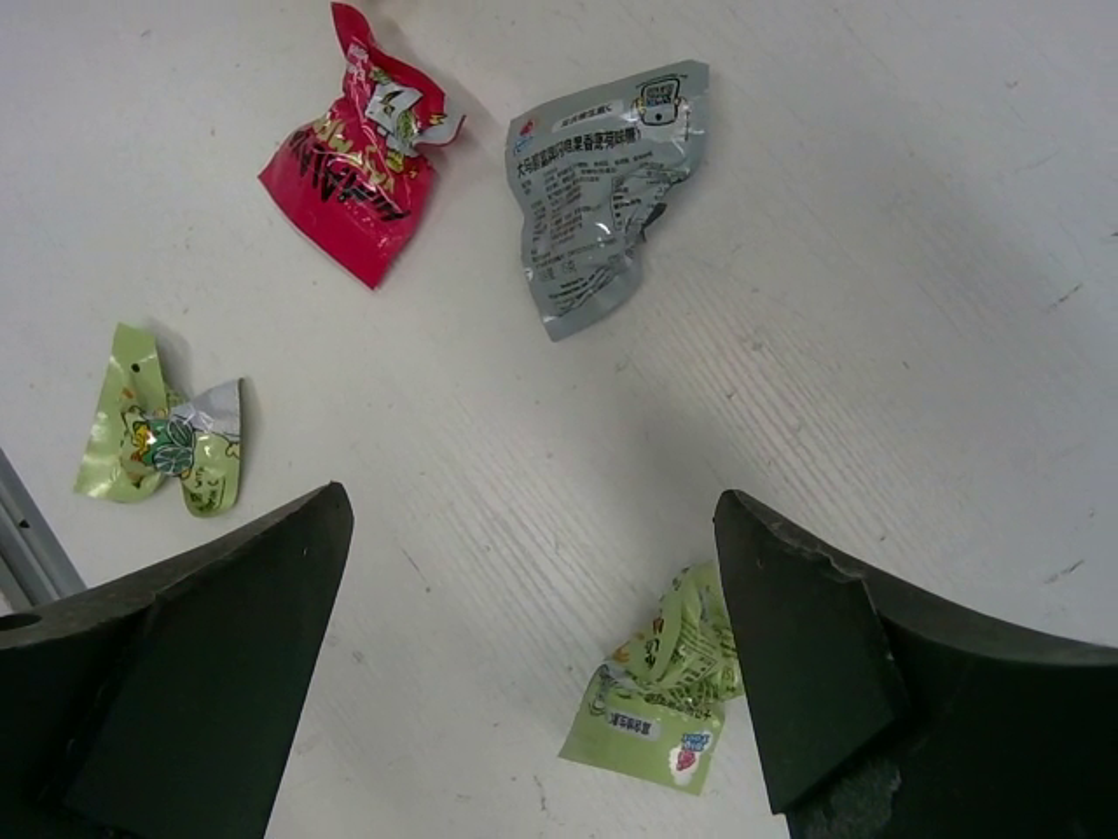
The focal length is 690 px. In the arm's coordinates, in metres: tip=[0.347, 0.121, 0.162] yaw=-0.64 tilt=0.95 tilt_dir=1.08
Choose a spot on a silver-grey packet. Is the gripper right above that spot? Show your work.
Silver-grey packet: at (596, 158)
Where the gripper would land: (611, 485)
Offset right in the image ≈ -0.003 m
Offset up in the image ≈ 0.131 m
Image right, in the arm's axes = (cos(yaw), sin(yaw)) = (cos(-0.64), sin(-0.64)) = (0.802, -0.597)
Image up, in the arm's axes = (-sin(yaw), cos(yaw)) = (0.597, 0.802)
Move = offset right × image right + offset up × image up = -0.003 × (0.802, -0.597) + 0.131 × (0.597, 0.802) = (0.076, 0.107) m
Goal = tip + move = (0.347, 0.121) + (0.076, 0.107) = (0.423, 0.228) m
Length of the move = √(0.076² + 0.107²) = 0.131 m
Lined up (within 0.02 m)? 0.131 ≥ 0.02, so no
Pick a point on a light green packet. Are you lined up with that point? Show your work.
Light green packet: at (650, 717)
Where the gripper would land: (611, 485)
Offset right in the image ≈ 0.017 m
Offset up in the image ≈ -0.095 m
Image right, in the arm's axes = (cos(yaw), sin(yaw)) = (cos(-0.64), sin(-0.64)) = (0.802, -0.597)
Image up, in the arm's axes = (-sin(yaw), cos(yaw)) = (0.597, 0.802)
Move = offset right × image right + offset up × image up = 0.017 × (0.802, -0.597) + (-0.095) × (0.597, 0.802) = (-0.043, -0.086) m
Goal = tip + move = (0.347, 0.121) + (-0.043, -0.086) = (0.304, 0.035) m
Length of the move = √((-0.043)² + (-0.086)²) = 0.096 m
Lined up (within 0.02 m)? 0.096 ≥ 0.02, so no
